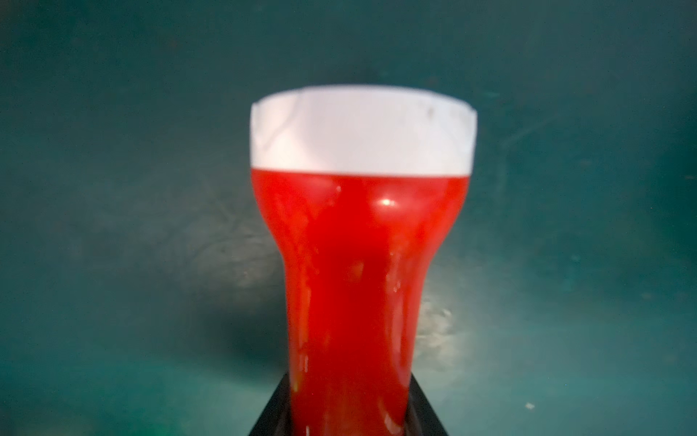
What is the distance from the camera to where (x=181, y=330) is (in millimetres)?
100

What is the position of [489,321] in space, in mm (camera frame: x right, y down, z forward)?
(65, 40, 110)

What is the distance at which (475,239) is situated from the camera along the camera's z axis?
100 millimetres

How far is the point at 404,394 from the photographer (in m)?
0.068

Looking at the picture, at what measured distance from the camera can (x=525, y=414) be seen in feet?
0.407

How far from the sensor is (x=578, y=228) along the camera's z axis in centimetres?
10.2

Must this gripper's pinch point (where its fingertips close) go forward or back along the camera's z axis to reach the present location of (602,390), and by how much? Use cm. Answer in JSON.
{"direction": "forward", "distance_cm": 2.8}

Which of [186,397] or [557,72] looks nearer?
[557,72]

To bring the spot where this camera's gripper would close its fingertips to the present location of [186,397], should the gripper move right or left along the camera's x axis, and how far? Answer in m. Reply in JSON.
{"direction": "left", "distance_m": 0.070}

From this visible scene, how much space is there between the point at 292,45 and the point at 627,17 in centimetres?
11.6

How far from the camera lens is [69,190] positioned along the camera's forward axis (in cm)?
8.5

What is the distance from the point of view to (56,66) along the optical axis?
7.7cm

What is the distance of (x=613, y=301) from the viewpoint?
0.366 feet

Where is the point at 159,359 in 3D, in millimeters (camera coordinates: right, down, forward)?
(-78, 52, 102)

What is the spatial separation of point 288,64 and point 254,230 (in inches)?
2.16

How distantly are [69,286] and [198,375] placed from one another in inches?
2.32

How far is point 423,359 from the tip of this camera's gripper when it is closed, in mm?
40

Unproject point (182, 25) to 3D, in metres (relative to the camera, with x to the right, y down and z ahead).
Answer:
(-0.052, -0.060, 0.077)

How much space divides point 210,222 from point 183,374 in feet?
0.215

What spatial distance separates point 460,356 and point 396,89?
0.111 m

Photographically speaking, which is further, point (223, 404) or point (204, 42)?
point (223, 404)

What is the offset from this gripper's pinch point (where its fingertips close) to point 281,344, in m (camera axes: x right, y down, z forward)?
(-0.027, -0.004, 0.008)

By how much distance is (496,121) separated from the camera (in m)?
0.090

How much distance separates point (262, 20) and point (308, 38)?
15 mm

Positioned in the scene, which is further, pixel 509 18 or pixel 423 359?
pixel 423 359
